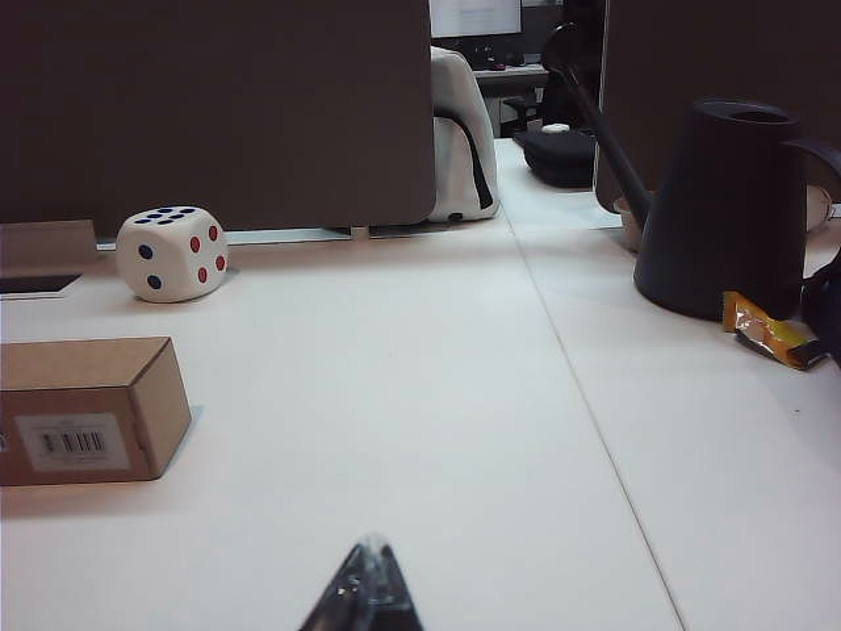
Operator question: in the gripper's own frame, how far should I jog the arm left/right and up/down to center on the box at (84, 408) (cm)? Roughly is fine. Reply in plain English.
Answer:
It's 19 centimeters left and 15 centimeters down.
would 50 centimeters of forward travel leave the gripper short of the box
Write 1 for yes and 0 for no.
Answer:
0
